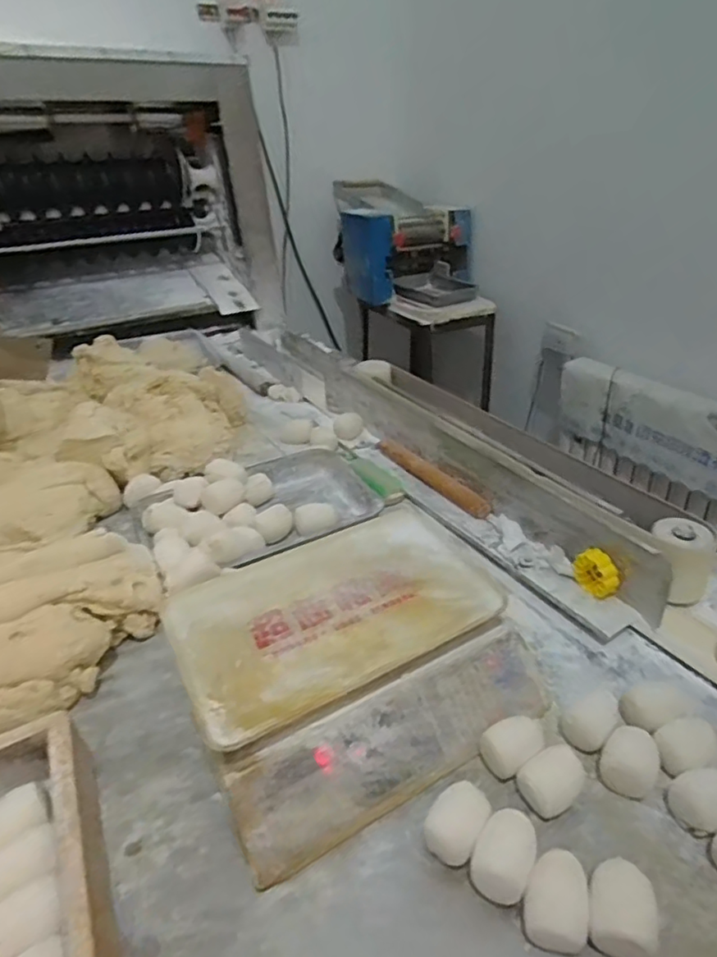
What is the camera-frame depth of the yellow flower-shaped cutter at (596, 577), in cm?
78.5
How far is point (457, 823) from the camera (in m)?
0.503
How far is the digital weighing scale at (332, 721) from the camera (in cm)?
65.8
